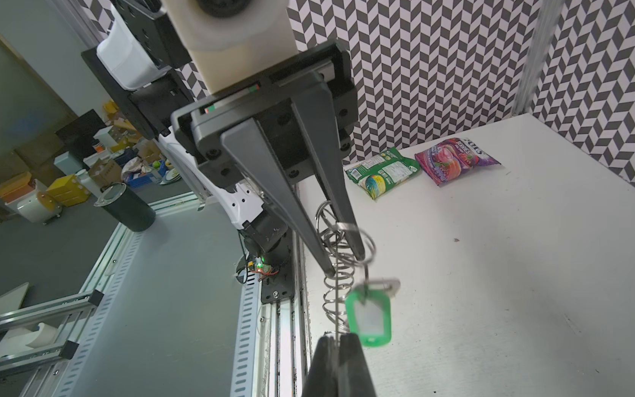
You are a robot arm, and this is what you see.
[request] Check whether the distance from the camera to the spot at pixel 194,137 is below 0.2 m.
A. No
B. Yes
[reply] B.
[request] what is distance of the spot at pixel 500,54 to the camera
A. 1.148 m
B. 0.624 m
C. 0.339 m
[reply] B.
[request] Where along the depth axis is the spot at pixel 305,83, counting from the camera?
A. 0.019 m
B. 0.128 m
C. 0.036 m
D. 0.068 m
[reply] B.
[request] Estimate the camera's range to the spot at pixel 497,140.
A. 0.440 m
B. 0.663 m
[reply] B.
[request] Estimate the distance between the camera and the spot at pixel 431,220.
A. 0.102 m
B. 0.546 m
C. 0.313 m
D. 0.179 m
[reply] B.
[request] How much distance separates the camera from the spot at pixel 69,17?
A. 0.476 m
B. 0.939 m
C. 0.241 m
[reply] A.
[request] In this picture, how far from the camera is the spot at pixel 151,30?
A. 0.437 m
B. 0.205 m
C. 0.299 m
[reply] B.
